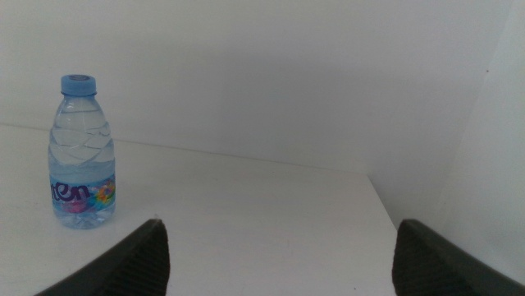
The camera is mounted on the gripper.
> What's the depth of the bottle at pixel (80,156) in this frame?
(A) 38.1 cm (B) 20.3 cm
(A)
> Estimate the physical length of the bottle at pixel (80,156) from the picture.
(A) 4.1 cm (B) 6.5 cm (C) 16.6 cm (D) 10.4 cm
(C)
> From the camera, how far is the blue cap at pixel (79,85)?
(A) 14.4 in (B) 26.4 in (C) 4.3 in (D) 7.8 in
(A)
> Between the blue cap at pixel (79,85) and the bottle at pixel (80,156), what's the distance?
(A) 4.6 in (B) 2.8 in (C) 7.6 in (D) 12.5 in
(B)
